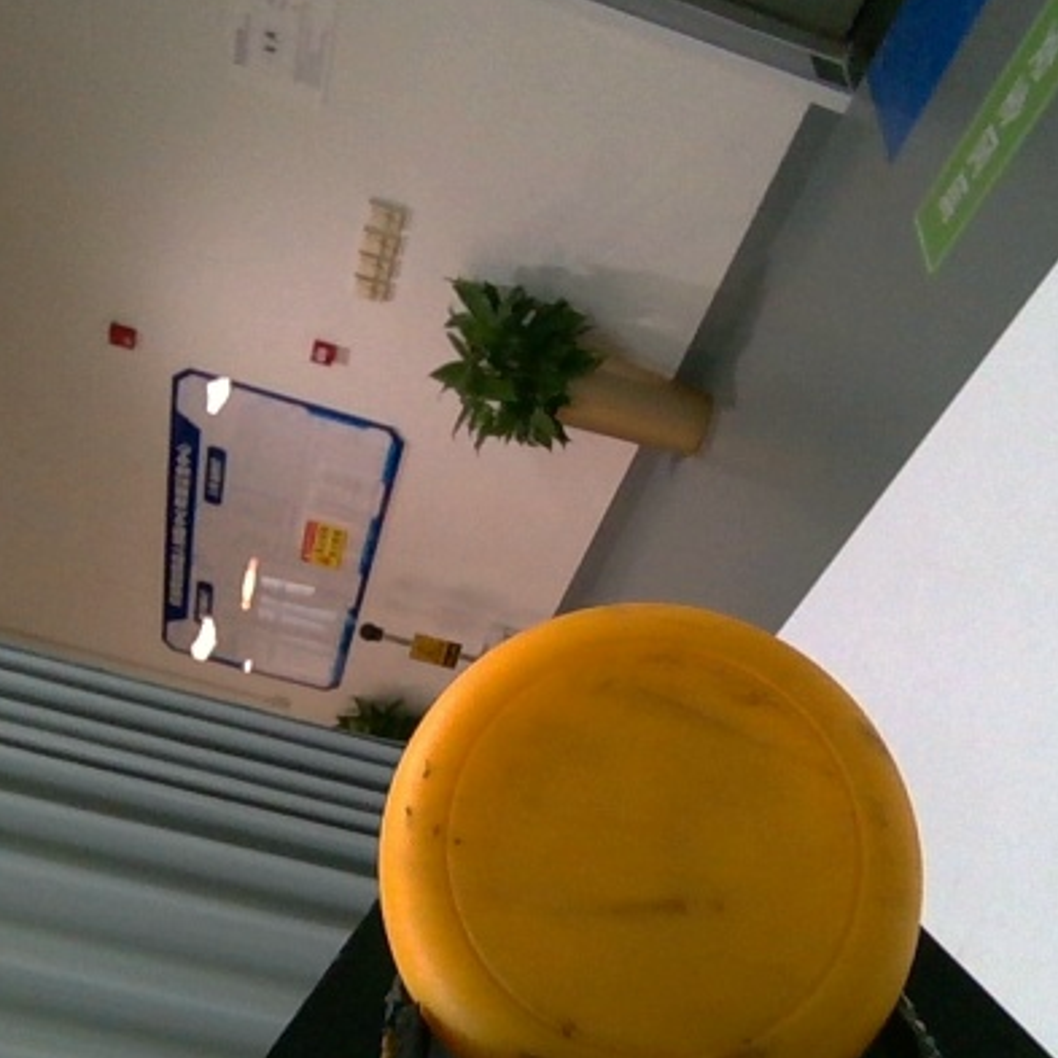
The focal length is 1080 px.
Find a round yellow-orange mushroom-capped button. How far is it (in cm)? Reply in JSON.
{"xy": [650, 865], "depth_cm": 7.3}
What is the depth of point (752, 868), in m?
0.073
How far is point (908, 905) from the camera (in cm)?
7.4
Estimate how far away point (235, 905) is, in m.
1.343
